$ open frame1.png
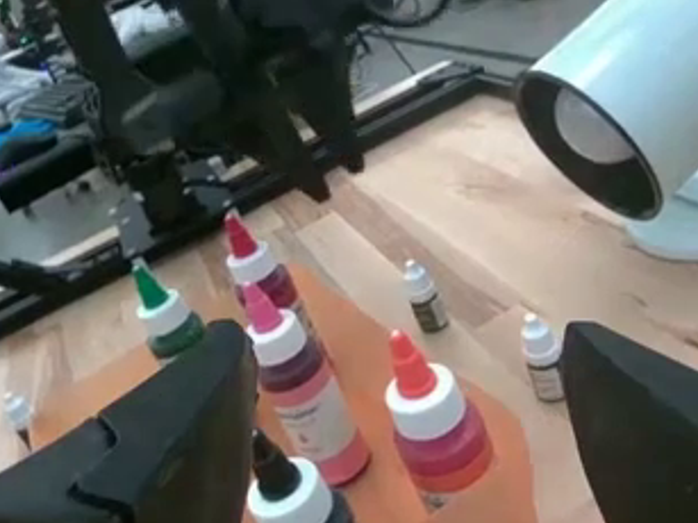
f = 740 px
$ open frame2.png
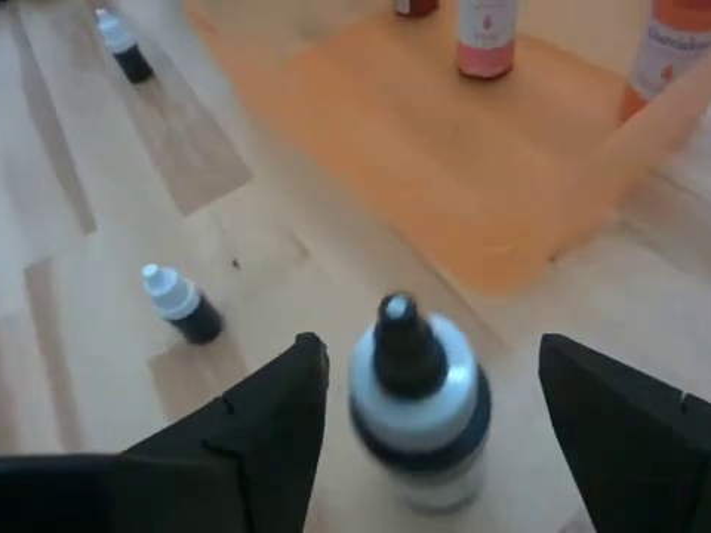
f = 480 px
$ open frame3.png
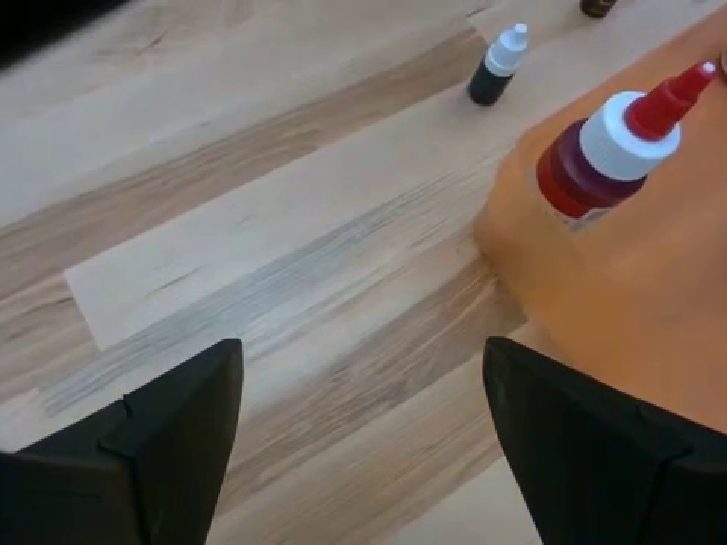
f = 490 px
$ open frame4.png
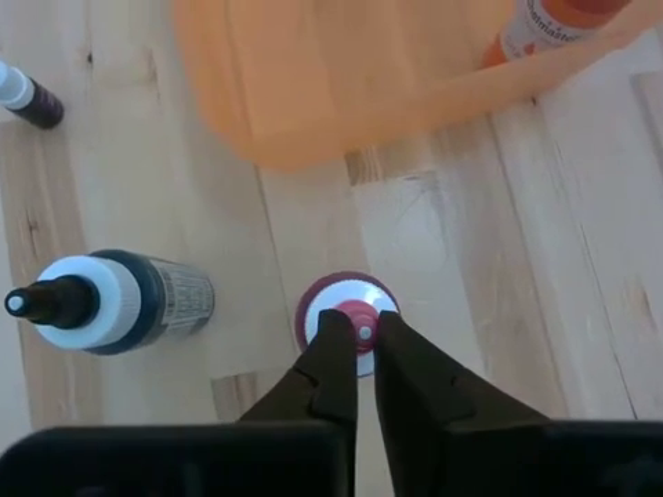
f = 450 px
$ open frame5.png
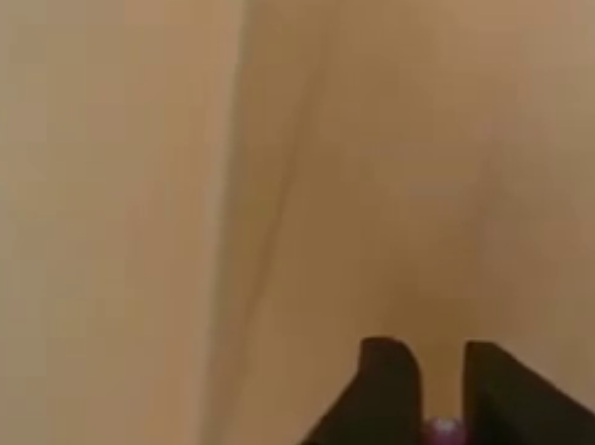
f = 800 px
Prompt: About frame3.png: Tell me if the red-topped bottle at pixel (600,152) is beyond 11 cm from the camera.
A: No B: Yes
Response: B

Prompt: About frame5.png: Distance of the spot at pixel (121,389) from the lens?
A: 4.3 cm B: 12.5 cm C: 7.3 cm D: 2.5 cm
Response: B

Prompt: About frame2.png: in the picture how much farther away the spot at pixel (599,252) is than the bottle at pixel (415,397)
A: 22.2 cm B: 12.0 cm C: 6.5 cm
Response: B

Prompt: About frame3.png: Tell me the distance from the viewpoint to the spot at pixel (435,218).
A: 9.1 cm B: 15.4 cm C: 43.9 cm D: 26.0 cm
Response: D

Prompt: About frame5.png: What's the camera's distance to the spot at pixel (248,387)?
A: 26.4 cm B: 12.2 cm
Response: B

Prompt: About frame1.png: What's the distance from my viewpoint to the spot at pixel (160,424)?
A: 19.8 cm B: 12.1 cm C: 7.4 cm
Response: C

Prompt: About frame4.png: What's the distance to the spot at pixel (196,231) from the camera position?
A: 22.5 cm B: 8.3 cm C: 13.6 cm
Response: A

